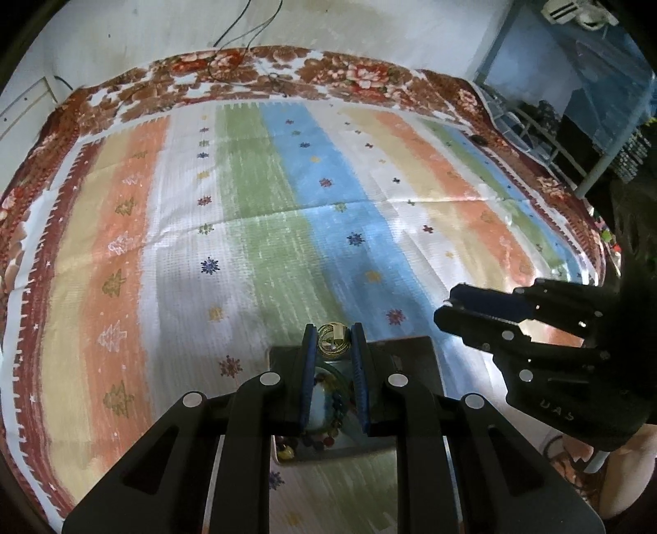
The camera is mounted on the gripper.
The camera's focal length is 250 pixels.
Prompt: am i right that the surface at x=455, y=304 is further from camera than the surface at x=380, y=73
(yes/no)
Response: no

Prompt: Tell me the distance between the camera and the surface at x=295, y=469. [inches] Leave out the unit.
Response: 7.0

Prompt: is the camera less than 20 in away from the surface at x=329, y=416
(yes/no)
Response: yes

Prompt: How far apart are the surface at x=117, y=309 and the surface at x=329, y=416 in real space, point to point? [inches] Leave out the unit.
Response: 10.1

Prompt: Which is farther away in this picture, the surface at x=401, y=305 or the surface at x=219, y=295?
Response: surface at x=401, y=305

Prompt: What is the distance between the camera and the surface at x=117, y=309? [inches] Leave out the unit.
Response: 8.1

